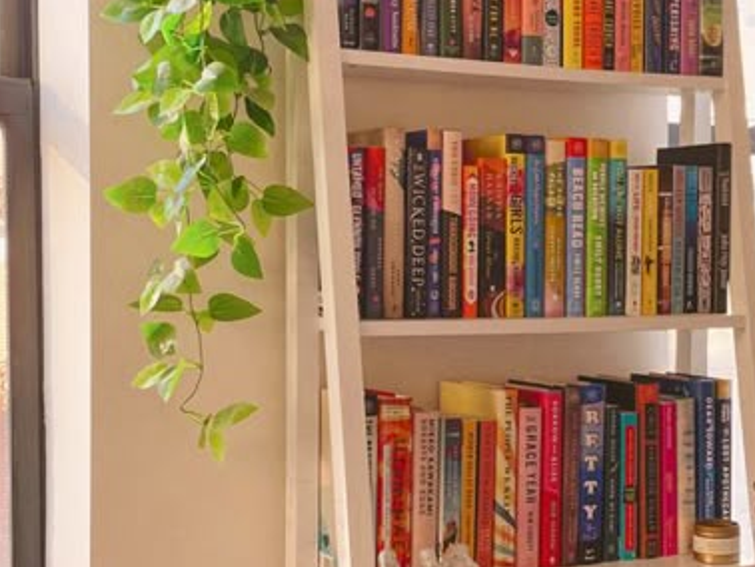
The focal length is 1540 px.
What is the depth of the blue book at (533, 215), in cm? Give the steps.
Opposite edges: (534, 135), (534, 317)
True size ≈ 22.6 cm
Size in pixels = 317 − 135 = 182 px
Depth = focal length × true size / size in pixels = 1540 × 22.6 / 182 = 191.2 cm
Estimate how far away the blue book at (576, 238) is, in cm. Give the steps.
Opposite edges: (576, 138), (575, 317)
True size ≈ 22.6 cm
Size in pixels = √((576 − 575)² + (317 − 138)²) = 179 px
Depth = focal length × true size / size in pixels = 1540 × 22.6 / 179 = 194.4 cm
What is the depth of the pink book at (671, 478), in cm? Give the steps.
Opposite edges: (669, 399), (670, 556)
True size ≈ 20.7 cm
Size in pixels = √((670 − 669)² + (556 − 399)²) = 157 px
Depth = focal length × true size / size in pixels = 1540 × 20.7 / 157 = 203.0 cm
